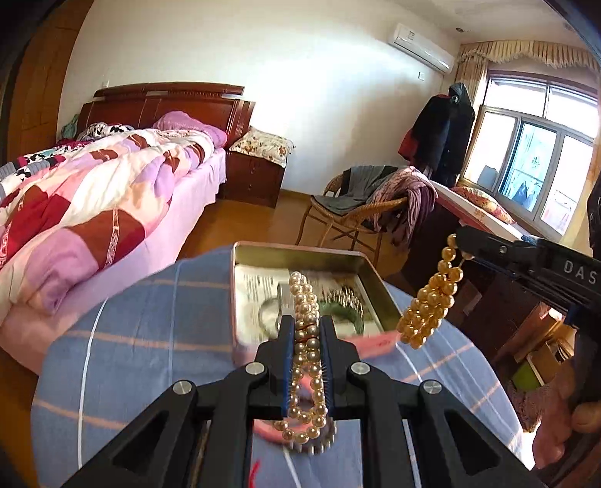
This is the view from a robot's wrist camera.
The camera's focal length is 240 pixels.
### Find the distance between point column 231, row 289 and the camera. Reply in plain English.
Point column 231, row 289 sits 233 millimeters from the camera.

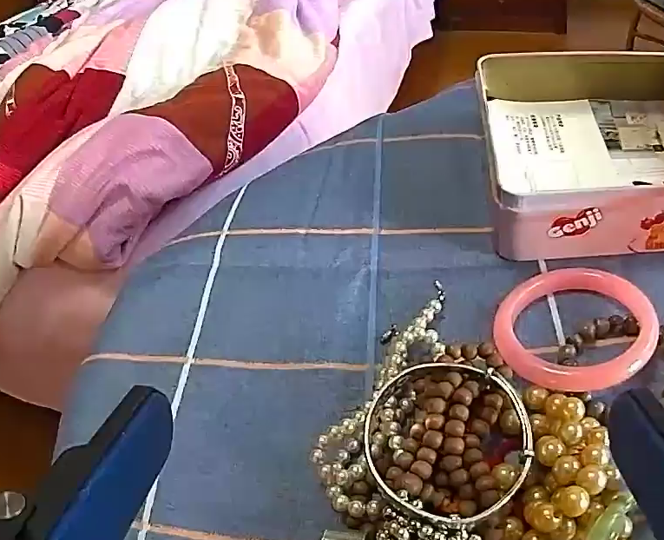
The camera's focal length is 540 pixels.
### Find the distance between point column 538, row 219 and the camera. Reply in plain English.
Point column 538, row 219 sits 253 millimeters from the camera.

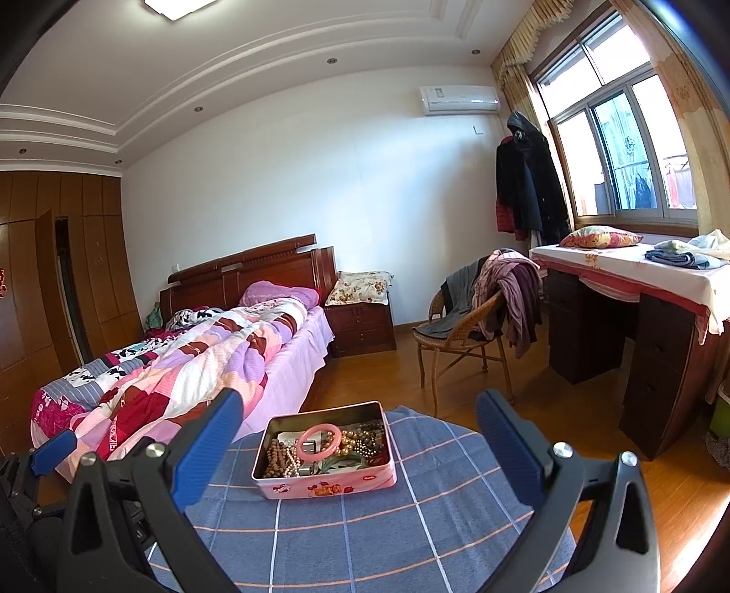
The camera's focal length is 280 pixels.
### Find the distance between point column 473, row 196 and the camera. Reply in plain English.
Point column 473, row 196 sits 2318 millimeters from the camera.

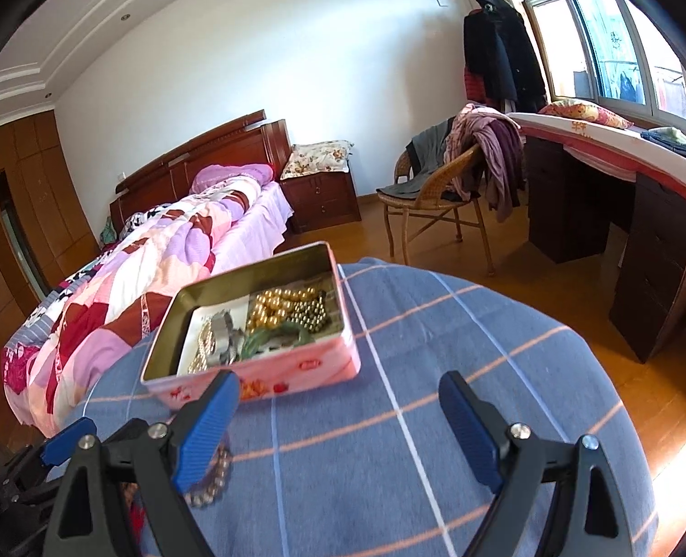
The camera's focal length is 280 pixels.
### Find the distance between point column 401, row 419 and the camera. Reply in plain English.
Point column 401, row 419 sits 169 millimeters from the camera.

